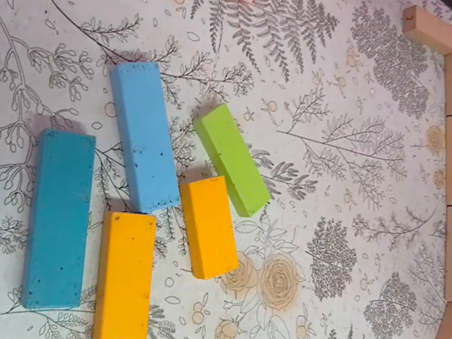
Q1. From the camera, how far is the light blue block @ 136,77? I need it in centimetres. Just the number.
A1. 27.2

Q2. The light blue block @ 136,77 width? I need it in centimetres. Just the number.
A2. 3.0

